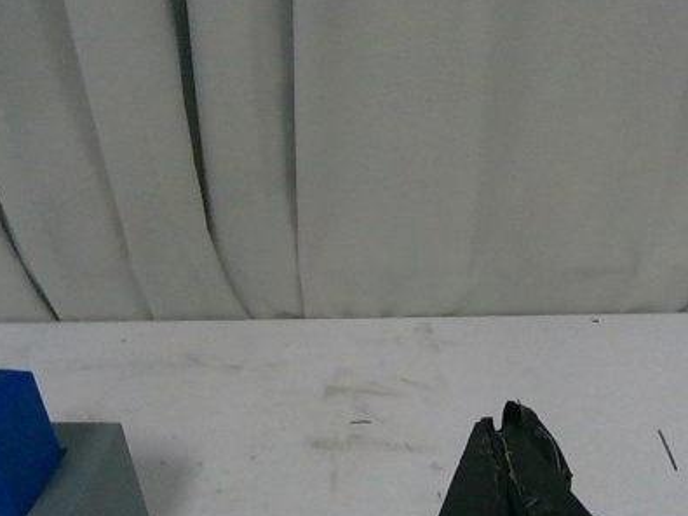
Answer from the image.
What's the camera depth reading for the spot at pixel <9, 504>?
32.0 centimeters.
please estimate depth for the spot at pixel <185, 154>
49.3 centimeters.
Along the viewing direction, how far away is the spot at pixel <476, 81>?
46.8 centimeters.
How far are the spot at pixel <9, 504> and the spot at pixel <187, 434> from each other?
17.7 centimeters.
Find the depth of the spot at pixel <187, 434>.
49.2 centimeters.
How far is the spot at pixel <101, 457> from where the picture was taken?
36.3 centimeters.
